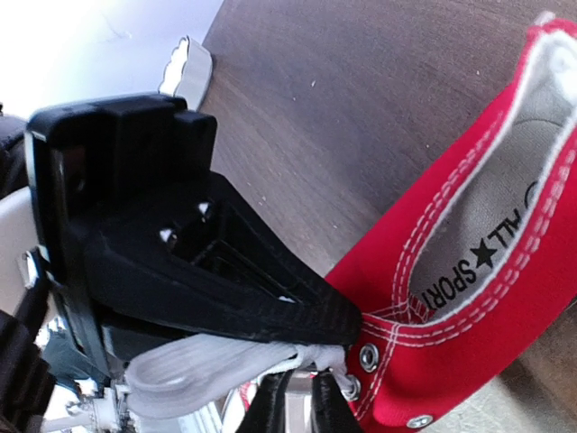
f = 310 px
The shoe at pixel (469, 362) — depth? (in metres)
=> 0.074 m
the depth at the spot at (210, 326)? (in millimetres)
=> 74 mm
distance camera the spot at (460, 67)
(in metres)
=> 0.120 m
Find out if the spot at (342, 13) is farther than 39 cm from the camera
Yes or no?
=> no
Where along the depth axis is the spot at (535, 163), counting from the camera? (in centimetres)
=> 7.5 cm
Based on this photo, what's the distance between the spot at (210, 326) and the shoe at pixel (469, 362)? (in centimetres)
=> 7.6 cm
